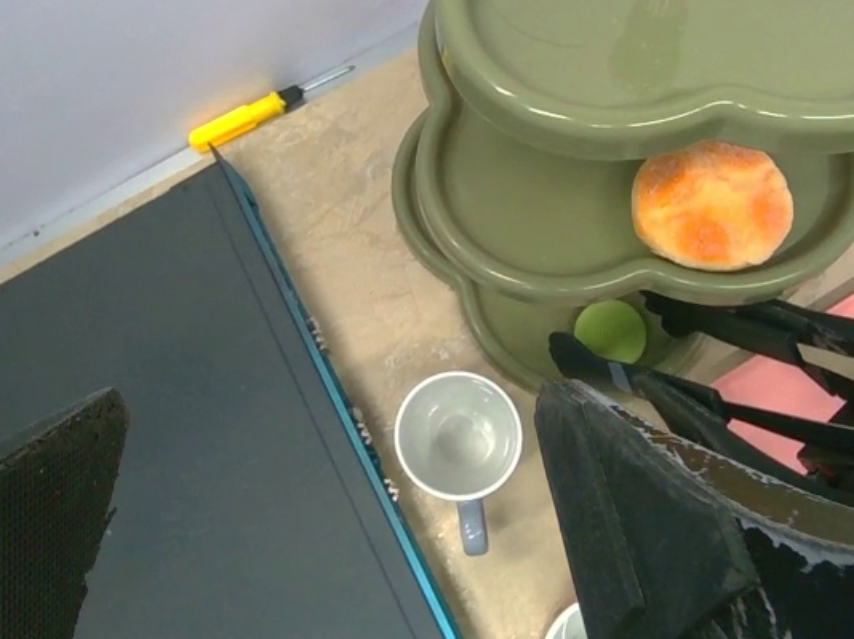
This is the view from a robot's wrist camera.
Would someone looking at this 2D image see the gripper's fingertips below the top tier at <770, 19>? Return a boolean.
True.
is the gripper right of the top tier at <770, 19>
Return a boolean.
false
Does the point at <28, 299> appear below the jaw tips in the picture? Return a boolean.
False.
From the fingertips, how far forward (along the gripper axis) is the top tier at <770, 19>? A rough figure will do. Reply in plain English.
To be level with the top tier at <770, 19>, the gripper must still advance 14 cm.
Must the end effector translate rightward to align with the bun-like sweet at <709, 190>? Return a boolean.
true
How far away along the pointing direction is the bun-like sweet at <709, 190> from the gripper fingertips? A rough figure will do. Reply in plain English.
For the fingertips to be even with the bun-like sweet at <709, 190>, the arm must advance 15 cm.
